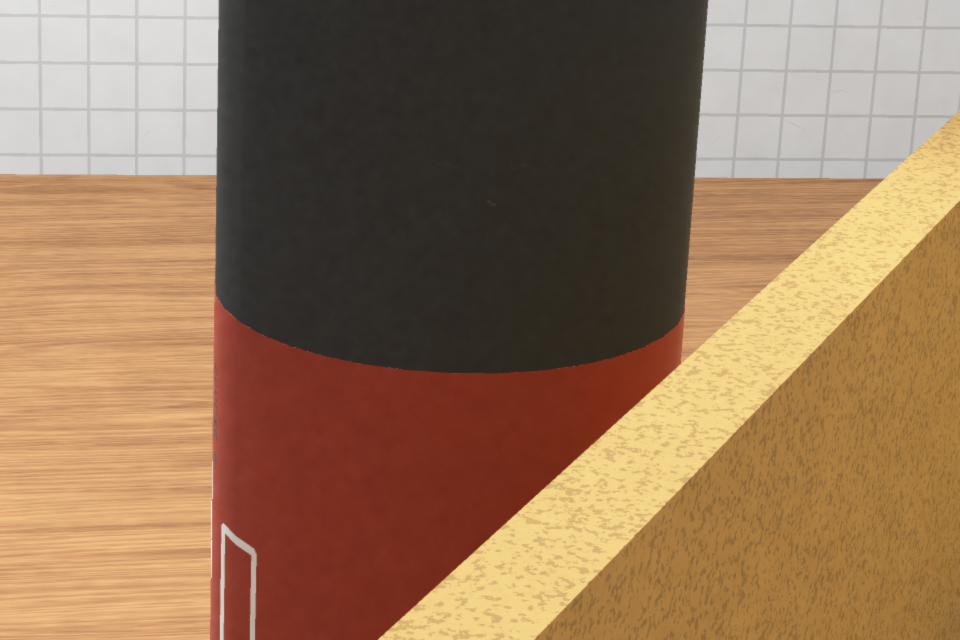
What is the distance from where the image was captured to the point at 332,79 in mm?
436

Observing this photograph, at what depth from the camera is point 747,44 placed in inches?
127.18

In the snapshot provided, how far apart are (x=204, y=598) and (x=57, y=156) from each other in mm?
1182

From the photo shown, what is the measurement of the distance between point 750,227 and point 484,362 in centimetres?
266.9

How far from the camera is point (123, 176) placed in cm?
317.2

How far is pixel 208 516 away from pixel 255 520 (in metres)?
1.786

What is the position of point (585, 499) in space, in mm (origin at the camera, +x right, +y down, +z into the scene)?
(10, 16, 238)

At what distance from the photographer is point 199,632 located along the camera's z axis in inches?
80.22

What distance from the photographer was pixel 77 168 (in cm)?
316.8

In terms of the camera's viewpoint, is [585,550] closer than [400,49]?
Yes

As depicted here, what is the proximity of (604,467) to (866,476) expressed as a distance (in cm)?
7.5

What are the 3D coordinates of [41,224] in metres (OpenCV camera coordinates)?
(-0.501, -0.109, 2.981)

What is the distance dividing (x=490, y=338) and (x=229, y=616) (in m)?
0.083

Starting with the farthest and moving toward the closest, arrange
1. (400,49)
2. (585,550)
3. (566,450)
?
1. (566,450)
2. (400,49)
3. (585,550)

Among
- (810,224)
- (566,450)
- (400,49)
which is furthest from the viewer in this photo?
(810,224)

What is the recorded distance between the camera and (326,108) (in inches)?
17.25

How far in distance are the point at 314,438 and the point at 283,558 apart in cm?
2.6

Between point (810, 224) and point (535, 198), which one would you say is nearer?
point (535, 198)

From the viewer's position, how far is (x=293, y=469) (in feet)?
1.520

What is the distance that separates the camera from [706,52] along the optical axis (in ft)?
10.586

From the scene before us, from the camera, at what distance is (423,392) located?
0.449 meters

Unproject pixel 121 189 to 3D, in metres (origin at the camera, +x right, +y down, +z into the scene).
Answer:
(-0.429, -0.156, 3.121)

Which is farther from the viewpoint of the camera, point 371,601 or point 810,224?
point 810,224
